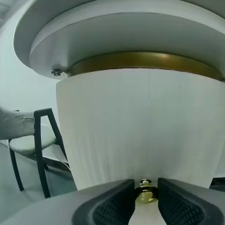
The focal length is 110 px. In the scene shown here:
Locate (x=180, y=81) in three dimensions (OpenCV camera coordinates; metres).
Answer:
(0.054, -0.028, 0.075)

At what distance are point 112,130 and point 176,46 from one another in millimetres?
109

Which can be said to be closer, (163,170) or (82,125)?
(163,170)

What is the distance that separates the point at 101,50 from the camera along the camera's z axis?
0.424 feet

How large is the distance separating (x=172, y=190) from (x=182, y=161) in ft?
0.11

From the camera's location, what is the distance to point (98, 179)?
107 millimetres

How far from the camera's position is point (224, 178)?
0.43m

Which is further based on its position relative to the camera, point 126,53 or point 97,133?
point 126,53

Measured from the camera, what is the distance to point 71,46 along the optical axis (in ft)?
0.39

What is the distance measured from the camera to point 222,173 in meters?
0.44

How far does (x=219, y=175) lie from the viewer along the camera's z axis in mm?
452

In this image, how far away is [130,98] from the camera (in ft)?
0.29

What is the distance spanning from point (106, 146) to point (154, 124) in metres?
0.05

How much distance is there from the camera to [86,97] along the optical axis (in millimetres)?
105

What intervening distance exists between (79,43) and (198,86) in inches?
5.01

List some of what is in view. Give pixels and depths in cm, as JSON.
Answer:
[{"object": "small brass knob", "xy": [145, 193], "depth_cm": 8.3}]

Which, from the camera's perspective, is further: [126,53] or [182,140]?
[126,53]

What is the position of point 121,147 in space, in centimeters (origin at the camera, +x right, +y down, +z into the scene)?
(0.7, 3.2, 9.5)
